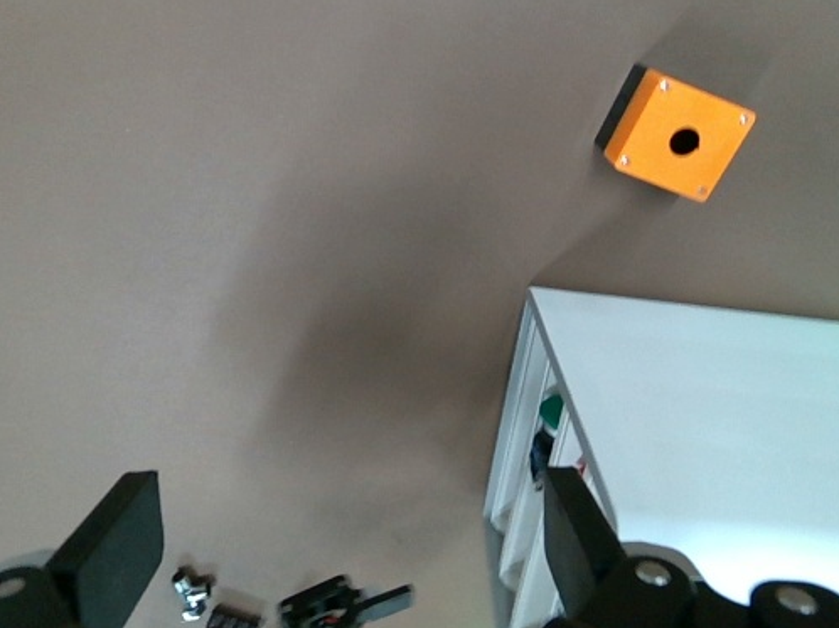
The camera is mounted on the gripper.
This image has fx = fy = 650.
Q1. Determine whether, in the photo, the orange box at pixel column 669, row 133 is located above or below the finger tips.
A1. Above.

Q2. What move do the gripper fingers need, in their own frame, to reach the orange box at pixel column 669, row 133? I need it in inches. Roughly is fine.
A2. Right: 8 inches, up: 4 inches, forward: 12 inches.

